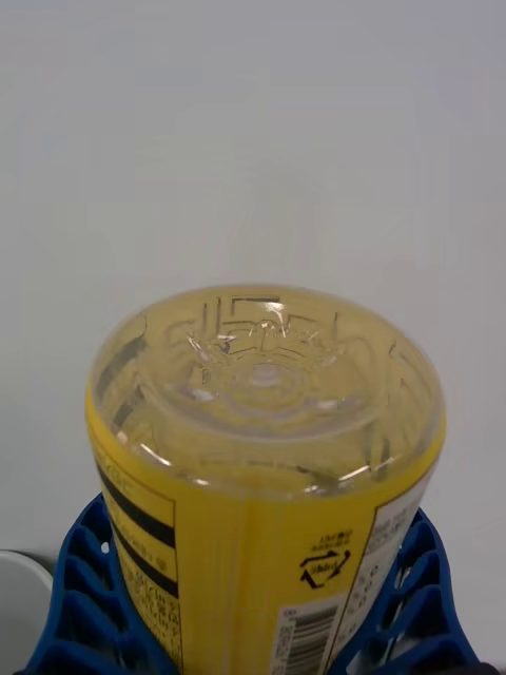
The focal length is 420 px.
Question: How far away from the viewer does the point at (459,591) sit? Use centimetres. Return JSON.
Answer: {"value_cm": 32.8}

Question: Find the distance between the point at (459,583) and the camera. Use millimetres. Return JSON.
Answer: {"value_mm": 323}

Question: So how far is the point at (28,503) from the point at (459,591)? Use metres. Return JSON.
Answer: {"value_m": 0.343}

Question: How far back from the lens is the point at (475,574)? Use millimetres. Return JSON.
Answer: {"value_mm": 314}

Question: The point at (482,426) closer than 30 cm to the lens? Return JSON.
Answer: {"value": true}

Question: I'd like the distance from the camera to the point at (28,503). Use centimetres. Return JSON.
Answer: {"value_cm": 30.6}

